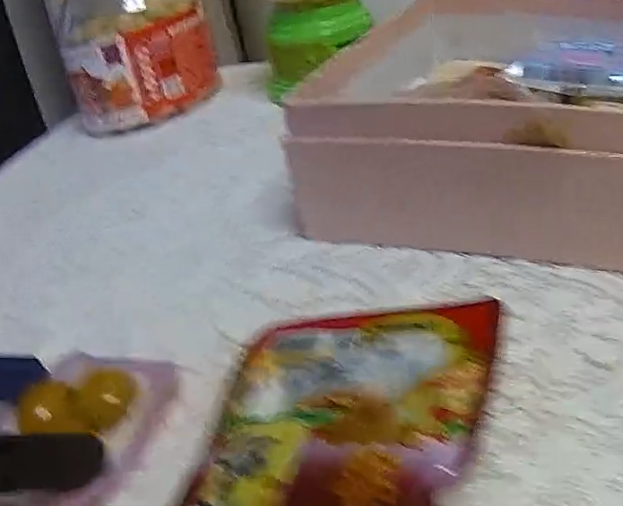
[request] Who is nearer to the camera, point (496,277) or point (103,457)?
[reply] Point (103,457)
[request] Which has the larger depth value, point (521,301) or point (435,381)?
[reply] Point (521,301)
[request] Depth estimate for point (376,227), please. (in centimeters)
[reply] Roughly 29.0 cm
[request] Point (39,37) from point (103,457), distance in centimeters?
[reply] Roughly 68.6 cm
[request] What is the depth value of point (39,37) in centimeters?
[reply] Roughly 74.8 cm
